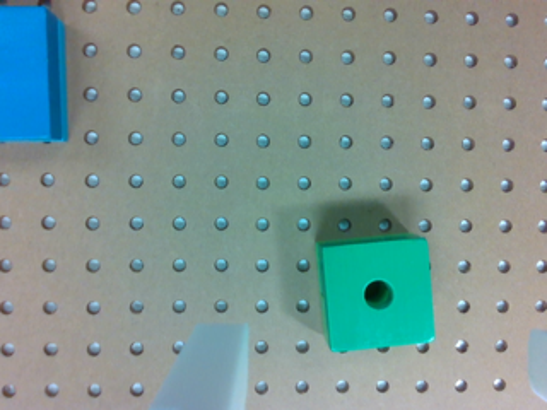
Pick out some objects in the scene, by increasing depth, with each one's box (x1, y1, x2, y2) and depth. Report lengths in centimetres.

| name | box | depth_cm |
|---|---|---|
| blue block | [0, 5, 68, 142] | 27.4 |
| green cube block | [316, 234, 434, 352] | 30.2 |

